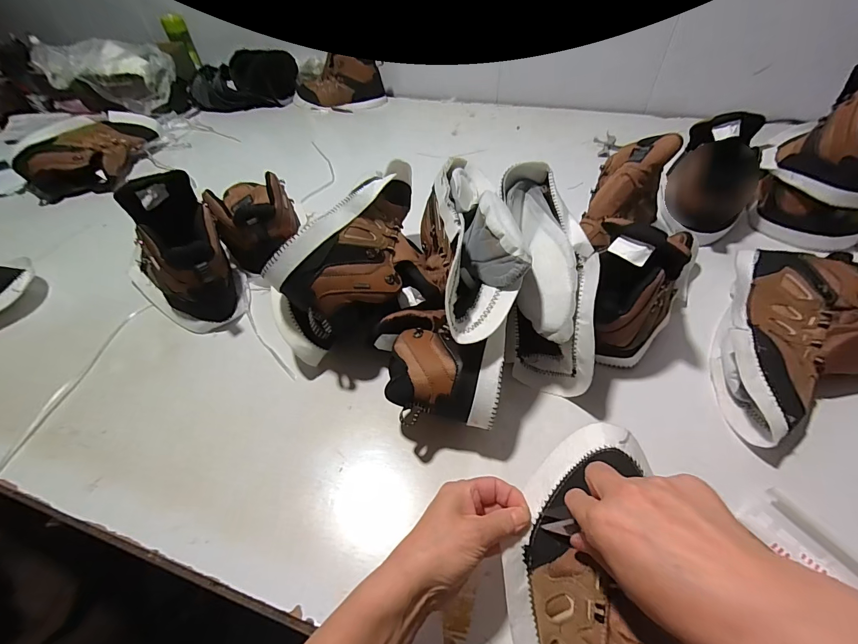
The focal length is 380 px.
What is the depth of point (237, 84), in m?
1.099
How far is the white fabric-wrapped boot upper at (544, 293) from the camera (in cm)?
46.0
